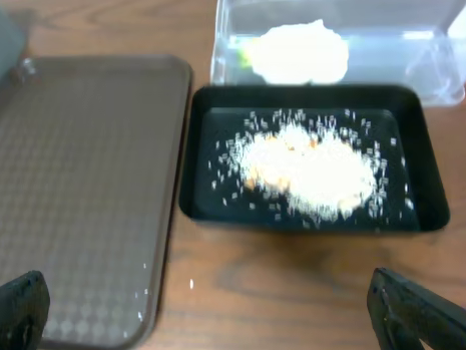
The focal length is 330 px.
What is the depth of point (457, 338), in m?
0.061
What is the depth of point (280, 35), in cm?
42.8
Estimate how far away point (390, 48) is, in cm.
44.4
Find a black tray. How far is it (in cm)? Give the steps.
Position in the image: (415, 210)
Endpoints: (184, 158), (434, 158)
Apparent size = 434 - 184 = 250 px
True size ≈ 27.7 cm
Distance = focal length · true size / apparent size = 330 · 27.7 / 250 = 36.6 cm
